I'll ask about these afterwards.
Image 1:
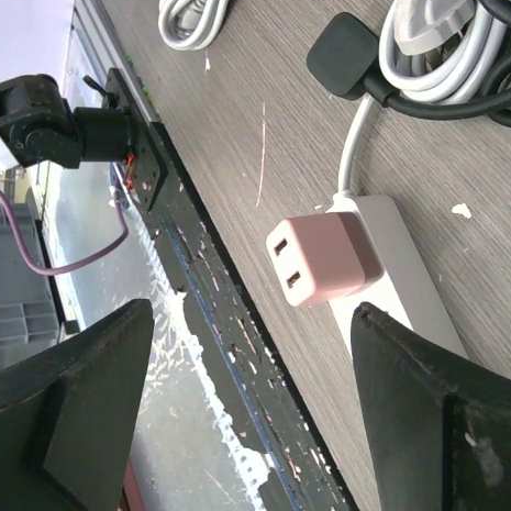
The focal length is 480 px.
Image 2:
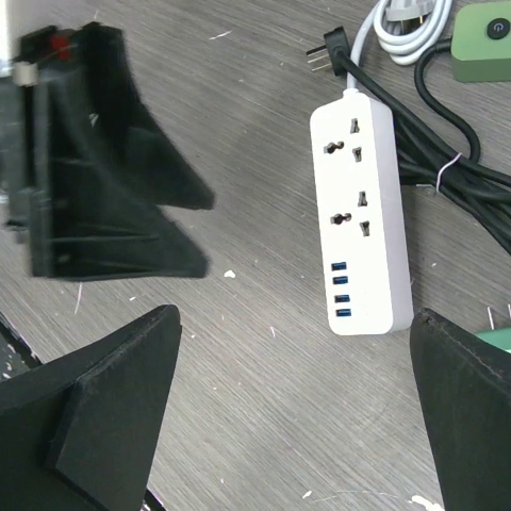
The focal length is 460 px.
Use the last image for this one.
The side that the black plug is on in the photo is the right.
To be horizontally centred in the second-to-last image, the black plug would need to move left.
